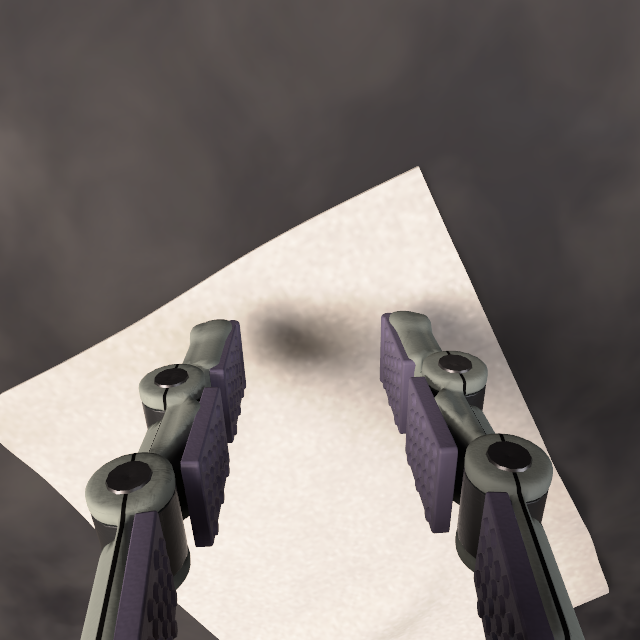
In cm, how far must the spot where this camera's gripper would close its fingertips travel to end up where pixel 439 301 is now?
5.4

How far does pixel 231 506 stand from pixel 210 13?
0.17 metres

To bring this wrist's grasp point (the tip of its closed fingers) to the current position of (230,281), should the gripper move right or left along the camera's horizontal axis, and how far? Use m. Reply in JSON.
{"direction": "left", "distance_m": 0.026}

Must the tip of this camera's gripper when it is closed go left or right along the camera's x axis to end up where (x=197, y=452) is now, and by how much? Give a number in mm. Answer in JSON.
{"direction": "left", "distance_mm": 21}

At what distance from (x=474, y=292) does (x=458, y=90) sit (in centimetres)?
5.9

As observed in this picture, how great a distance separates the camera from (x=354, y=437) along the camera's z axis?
19.2 cm

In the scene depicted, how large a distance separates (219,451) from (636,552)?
0.21 m

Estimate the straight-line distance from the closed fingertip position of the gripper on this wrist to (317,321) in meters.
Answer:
0.03

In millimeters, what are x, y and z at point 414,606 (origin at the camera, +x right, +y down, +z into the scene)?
(41, 124, 229)

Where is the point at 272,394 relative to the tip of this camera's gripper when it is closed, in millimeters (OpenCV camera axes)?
(-15, 9, 43)

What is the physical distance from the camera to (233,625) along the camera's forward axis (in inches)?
9.31

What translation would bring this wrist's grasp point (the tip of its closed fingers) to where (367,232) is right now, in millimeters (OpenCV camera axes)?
(16, -43, 18)

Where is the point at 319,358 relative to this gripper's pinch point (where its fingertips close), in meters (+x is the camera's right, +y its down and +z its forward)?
(0.001, -0.004, 0.038)

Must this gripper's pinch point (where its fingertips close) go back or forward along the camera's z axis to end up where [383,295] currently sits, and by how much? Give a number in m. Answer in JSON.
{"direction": "forward", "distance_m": 0.027}

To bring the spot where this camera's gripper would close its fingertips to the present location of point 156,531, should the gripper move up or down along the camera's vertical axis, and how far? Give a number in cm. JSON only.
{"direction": "down", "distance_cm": 1.7}

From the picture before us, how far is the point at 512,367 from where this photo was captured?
182mm

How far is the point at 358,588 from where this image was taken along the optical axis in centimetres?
22.9

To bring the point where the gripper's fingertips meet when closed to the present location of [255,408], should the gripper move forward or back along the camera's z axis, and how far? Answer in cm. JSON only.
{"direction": "forward", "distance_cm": 4.6}

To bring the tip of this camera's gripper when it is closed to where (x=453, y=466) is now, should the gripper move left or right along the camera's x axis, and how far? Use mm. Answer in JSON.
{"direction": "right", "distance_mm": 27}

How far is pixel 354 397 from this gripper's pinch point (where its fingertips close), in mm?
48
